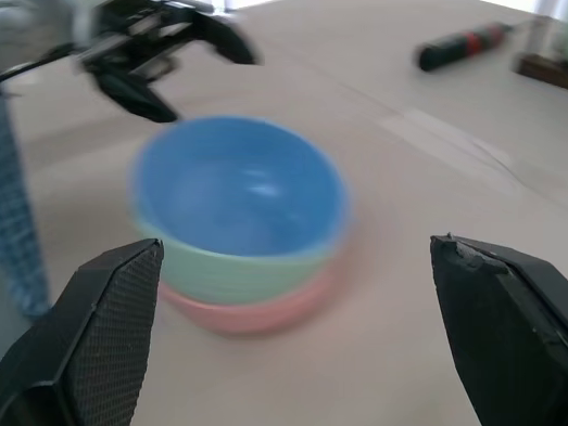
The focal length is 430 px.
If I'm looking through this camera, how far away is the pink bowl at (243, 313)? If something is missing from the image, reply "N/A".
Around 251 mm.
